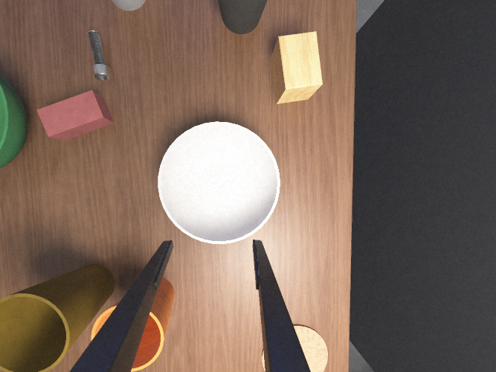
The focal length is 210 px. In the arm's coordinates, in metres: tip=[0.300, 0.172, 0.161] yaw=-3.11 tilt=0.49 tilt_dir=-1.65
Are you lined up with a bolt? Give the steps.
Bolt: at (99, 58)
Where the gripper would land: (219, 217)
Offset right in the image ≈ -0.138 m
Offset up in the image ≈ 0.194 m
Image right, in the arm's axes = (cos(yaw), sin(yaw)) = (cos(-3.11), sin(-3.11)) = (-1.000, -0.032)
Image up, in the arm's axes = (-sin(yaw), cos(yaw)) = (0.032, -1.000)
Move = offset right × image right + offset up × image up = -0.138 × (-1.000, -0.032) + 0.194 × (0.032, -1.000) = (0.144, -0.190) m
Goal = tip + move = (0.300, 0.172) + (0.144, -0.190) = (0.444, -0.018) m
Length of the move = √(0.144² + (-0.190)²) = 0.238 m
Lined up (within 0.02 m)? 0.238 ≥ 0.02, so no
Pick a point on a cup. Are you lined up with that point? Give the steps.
Cup: at (37, 326)
Where the gripper would land: (219, 217)
Offset right in the image ≈ -0.195 m
Offset up in the image ≈ -0.108 m
Image right, in the arm's axes = (cos(yaw), sin(yaw)) = (cos(-3.11), sin(-3.11)) = (-1.000, -0.032)
Image up, in the arm's axes = (-sin(yaw), cos(yaw)) = (0.032, -1.000)
Move = offset right × image right + offset up × image up = -0.195 × (-1.000, -0.032) + (-0.108) × (0.032, -1.000) = (0.192, 0.114) m
Goal = tip + move = (0.300, 0.172) + (0.192, 0.114) = (0.492, 0.286) m
Length of the move = √(0.192² + 0.114²) = 0.223 m
Lined up (within 0.02 m)? 0.223 ≥ 0.02, so no
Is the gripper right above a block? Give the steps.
Block: at (296, 67)
Where the gripper would land: (219, 217)
Offset right in the image ≈ 0.089 m
Offset up in the image ≈ 0.171 m
Image right, in the arm's axes = (cos(yaw), sin(yaw)) = (cos(-3.11), sin(-3.11)) = (-1.000, -0.032)
Image up, in the arm's axes = (-sin(yaw), cos(yaw)) = (0.032, -1.000)
Move = offset right × image right + offset up × image up = 0.089 × (-1.000, -0.032) + 0.171 × (0.032, -1.000) = (-0.084, -0.174) m
Goal = tip + move = (0.300, 0.172) + (-0.084, -0.174) = (0.216, -0.002) m
Length of the move = √((-0.084)² + (-0.174)²) = 0.193 m
Lined up (within 0.02 m)? 0.193 ≥ 0.02, so no
